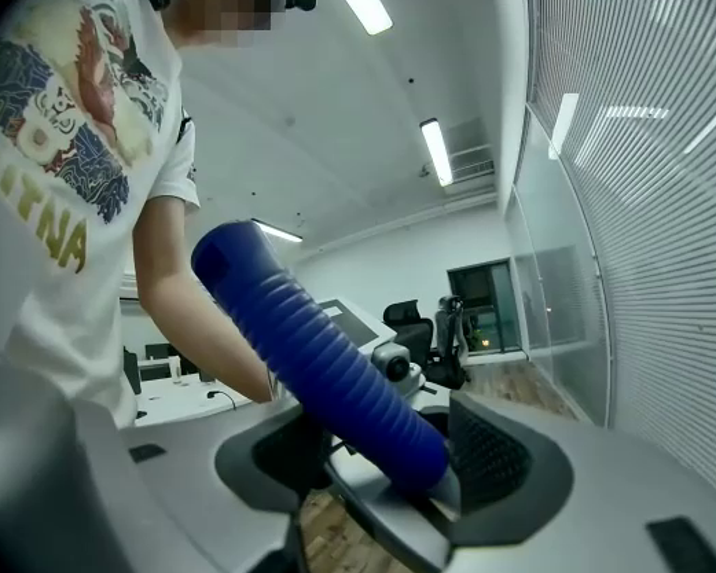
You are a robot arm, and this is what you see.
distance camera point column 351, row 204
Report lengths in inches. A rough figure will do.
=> Approx. 166in.
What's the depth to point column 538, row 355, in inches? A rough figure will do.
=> Approx. 86in.
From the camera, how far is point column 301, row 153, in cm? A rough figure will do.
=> Approx. 280cm.
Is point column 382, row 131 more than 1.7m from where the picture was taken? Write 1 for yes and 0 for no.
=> 1
